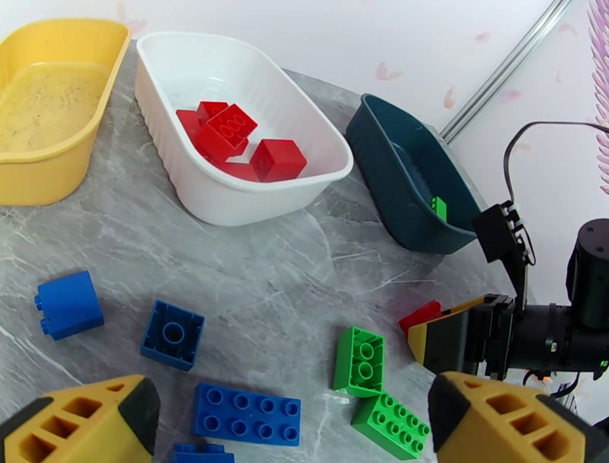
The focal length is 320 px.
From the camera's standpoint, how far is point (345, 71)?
54.0 cm

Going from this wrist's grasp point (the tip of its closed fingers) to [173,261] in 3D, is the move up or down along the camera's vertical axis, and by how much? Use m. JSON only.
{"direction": "up", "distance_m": 0.032}

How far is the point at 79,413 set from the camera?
0.064 metres

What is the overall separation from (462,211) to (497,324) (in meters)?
0.251

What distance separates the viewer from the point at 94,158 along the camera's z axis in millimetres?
224

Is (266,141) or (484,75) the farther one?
(484,75)

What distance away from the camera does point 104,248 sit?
19.2cm

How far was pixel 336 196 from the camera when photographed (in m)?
0.349

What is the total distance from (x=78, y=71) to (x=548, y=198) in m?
0.893

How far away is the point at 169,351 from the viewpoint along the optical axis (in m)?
0.163

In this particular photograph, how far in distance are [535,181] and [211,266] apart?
0.733m

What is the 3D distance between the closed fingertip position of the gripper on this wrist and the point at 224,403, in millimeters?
91

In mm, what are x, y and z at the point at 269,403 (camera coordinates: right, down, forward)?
(-15, 97, 170)

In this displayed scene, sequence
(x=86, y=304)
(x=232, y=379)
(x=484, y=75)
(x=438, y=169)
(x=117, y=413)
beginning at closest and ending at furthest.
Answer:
1. (x=117, y=413)
2. (x=86, y=304)
3. (x=232, y=379)
4. (x=438, y=169)
5. (x=484, y=75)

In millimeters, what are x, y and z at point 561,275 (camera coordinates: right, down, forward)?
(605, 82, 517)

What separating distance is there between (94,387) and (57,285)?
0.370 feet

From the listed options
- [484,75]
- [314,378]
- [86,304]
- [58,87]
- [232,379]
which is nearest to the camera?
[86,304]

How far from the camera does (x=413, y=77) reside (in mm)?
587

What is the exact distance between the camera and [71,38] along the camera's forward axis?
23.5cm

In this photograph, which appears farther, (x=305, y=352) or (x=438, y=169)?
(x=438, y=169)

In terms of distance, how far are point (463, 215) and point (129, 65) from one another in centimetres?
49.6

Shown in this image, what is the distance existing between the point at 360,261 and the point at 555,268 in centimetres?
57.9

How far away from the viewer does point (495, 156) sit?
26.00 inches

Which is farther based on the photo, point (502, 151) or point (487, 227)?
point (502, 151)

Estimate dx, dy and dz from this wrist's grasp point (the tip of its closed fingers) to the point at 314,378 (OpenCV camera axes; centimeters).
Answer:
(1.1, 5.3, 12.5)

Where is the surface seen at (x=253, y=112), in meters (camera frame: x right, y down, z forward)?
(-0.050, -0.150, 0.357)

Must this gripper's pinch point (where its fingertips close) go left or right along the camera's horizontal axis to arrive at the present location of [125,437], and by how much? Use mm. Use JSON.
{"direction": "left", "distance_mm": 50}
